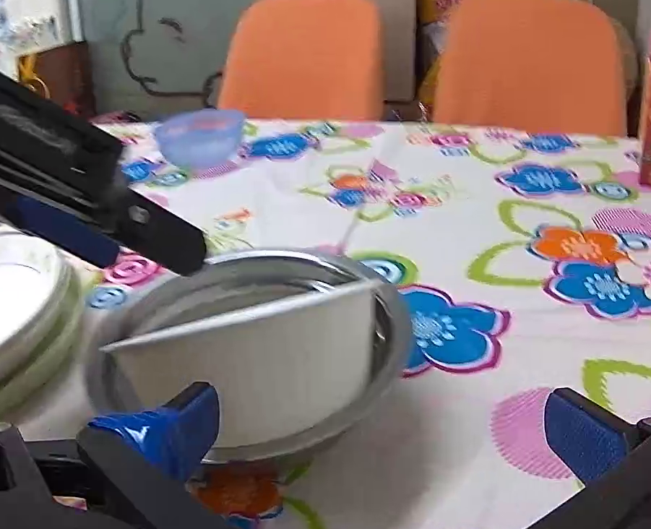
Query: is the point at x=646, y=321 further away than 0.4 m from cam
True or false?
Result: false
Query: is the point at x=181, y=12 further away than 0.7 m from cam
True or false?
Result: true
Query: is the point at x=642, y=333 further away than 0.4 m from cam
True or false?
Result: false
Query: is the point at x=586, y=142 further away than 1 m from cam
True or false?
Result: false
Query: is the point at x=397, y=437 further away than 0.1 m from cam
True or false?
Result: true
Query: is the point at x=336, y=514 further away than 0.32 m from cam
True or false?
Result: false
